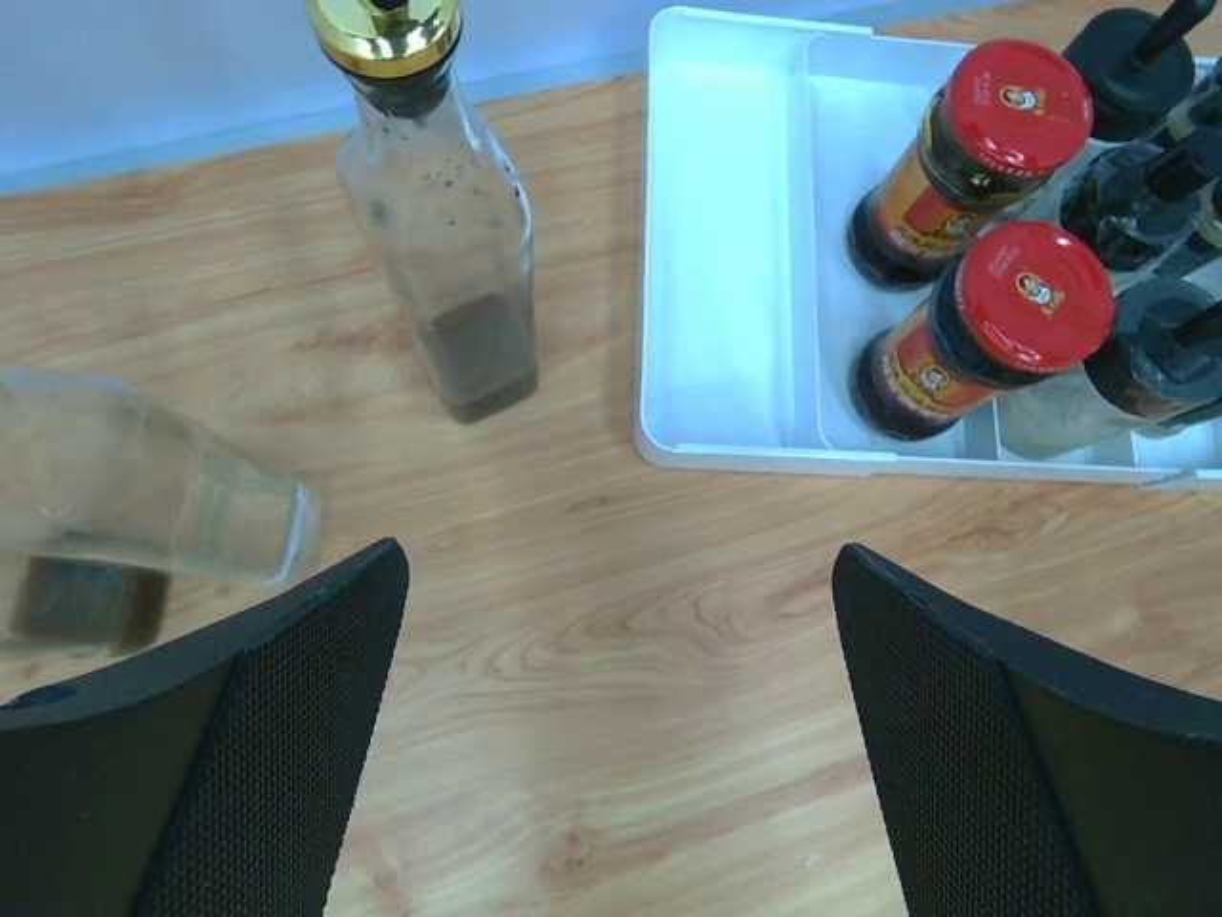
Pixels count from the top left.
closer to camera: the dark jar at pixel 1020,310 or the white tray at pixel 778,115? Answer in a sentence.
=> Of the dark jar at pixel 1020,310 and the white tray at pixel 778,115, the shallower in depth is the dark jar.
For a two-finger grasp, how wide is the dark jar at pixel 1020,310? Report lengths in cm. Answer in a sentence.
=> The true width of the dark jar at pixel 1020,310 is 5.8 cm.
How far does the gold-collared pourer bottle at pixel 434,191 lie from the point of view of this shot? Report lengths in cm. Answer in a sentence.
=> The range from the camera to the gold-collared pourer bottle at pixel 434,191 is 21.9 cm.
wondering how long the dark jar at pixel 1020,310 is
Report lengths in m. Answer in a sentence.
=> In real life, the dark jar at pixel 1020,310 is about 0.138 m long.
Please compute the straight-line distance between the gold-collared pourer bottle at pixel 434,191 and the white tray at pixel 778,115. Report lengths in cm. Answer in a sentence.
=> The direct distance between the gold-collared pourer bottle at pixel 434,191 and the white tray at pixel 778,115 works out to 33.0 cm.
